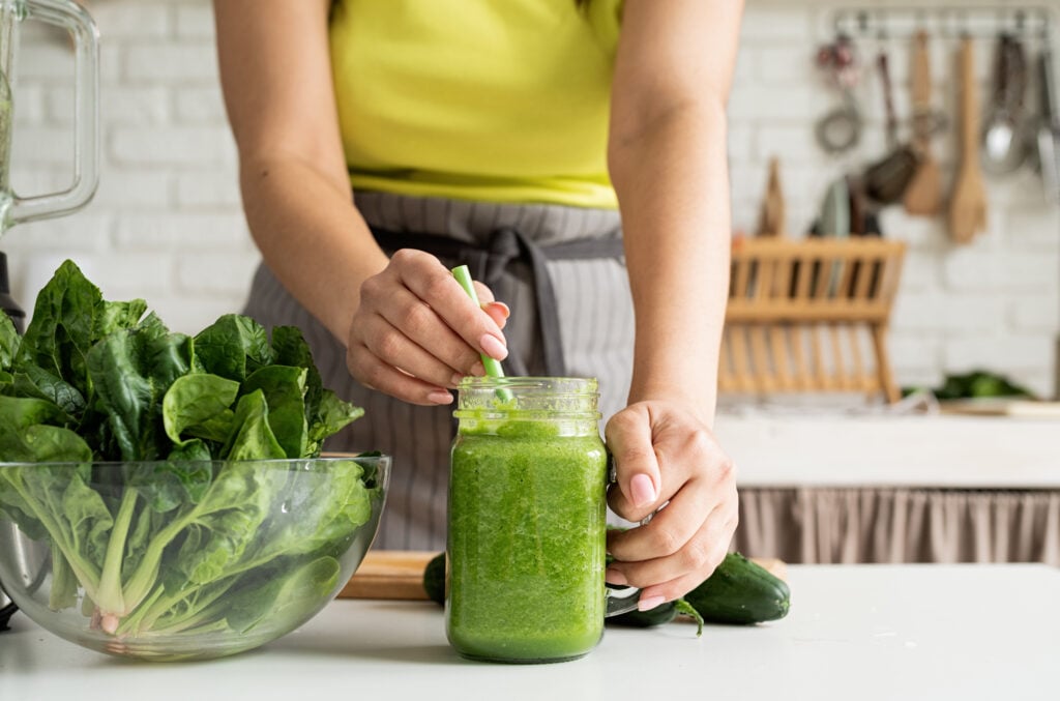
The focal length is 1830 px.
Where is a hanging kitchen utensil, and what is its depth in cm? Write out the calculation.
Pixel: (970, 157)
Edges: (966, 242), (968, 36)
Size in the image = √((968 − 966)² + (242 − 36)²) = 206 px
Real size ≈ 27.1 cm
Distance = focal length × real size ÷ size in the image = 1830 × 27.1 ÷ 206 = 240.7 cm
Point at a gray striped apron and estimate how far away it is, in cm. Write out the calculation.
Pixel: (527, 332)
Edges: (333, 449), (613, 211)
Size in the image = √((613 − 333)² + (449 − 211)²) = 367 px
Real size ≈ 26.8 cm
Distance = focal length × real size ÷ size in the image = 1830 × 26.8 ÷ 367 = 133.6 cm
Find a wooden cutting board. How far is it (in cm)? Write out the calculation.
Pixel: (411, 576)
Edges: (348, 582), (784, 563)
Size in the image = √((784 − 348)² + (582 − 563)²) = 436 px
Real size ≈ 25.7 cm
Distance = focal length × real size ÷ size in the image = 1830 × 25.7 ÷ 436 = 107.9 cm
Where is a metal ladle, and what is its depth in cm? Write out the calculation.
Pixel: (1006, 111)
Edges: (1001, 174), (1012, 36)
Size in the image = √((1012 − 1001)² + (174 − 36)²) = 138 px
Real size ≈ 18.4 cm
Distance = focal length × real size ÷ size in the image = 1830 × 18.4 ÷ 138 = 244.0 cm
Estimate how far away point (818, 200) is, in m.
2.435
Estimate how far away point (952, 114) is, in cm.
244.3
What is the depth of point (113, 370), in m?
0.850
